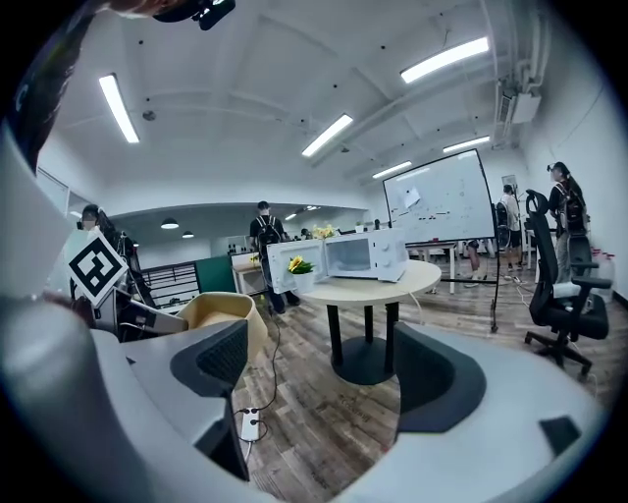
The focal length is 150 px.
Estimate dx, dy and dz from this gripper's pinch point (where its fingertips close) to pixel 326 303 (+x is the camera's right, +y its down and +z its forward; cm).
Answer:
(5.0, 16.2, 48.5)

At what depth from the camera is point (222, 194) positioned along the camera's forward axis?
270.3cm

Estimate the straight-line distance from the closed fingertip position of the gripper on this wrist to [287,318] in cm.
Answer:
203.4

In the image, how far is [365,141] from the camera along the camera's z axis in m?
3.25

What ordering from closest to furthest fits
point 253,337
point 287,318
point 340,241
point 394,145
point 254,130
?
point 253,337 < point 340,241 < point 287,318 < point 254,130 < point 394,145

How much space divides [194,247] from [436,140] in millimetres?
7222

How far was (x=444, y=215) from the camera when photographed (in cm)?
127.4

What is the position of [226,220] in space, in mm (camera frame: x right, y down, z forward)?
(-2504, -851, 3742)

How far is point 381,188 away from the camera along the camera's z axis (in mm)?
4770

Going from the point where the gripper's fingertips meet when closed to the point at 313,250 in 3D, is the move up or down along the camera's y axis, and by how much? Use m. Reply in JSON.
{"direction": "up", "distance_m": 0.059}

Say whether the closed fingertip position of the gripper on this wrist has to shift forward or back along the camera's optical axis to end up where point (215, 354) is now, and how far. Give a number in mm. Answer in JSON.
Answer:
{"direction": "back", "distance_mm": 56}

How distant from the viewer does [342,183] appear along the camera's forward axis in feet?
15.85

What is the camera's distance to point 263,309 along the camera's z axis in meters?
2.27

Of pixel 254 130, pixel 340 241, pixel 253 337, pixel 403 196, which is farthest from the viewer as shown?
pixel 254 130

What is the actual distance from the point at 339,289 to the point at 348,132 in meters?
3.72

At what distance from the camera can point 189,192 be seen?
2296 millimetres

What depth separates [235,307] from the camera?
189mm

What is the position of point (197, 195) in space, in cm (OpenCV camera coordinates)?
(-234.7, -109.4, 239.6)

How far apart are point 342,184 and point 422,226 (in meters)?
3.92

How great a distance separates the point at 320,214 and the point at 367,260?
473.0cm

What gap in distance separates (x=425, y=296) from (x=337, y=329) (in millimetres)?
1729

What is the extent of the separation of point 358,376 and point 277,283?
874mm

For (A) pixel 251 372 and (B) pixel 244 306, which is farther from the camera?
(A) pixel 251 372

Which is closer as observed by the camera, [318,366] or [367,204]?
[318,366]

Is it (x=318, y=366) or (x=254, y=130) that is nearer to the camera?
(x=318, y=366)

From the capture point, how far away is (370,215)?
5.32m

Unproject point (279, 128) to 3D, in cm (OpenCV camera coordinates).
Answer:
(-78.5, -263.4, 260.4)
